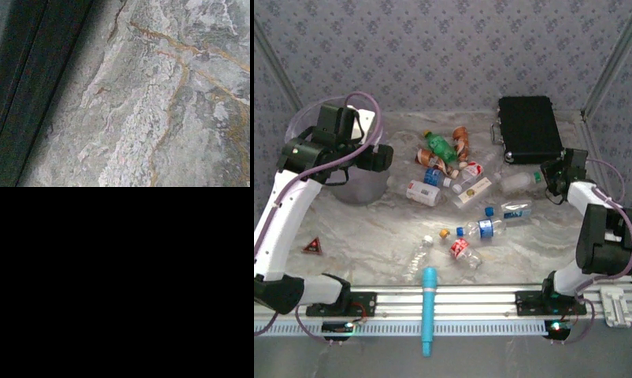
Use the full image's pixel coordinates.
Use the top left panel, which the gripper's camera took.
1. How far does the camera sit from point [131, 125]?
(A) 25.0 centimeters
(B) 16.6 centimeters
(B) 16.6 centimeters
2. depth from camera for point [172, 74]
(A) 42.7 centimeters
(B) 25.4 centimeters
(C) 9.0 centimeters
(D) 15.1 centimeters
(D) 15.1 centimeters
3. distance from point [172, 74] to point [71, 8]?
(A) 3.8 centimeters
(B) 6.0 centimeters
(B) 6.0 centimeters
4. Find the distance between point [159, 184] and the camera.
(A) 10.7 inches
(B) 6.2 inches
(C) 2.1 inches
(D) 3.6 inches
(B) 6.2 inches
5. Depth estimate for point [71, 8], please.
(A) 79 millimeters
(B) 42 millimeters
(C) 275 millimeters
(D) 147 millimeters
(D) 147 millimeters
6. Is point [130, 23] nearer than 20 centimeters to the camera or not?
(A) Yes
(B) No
(A) Yes
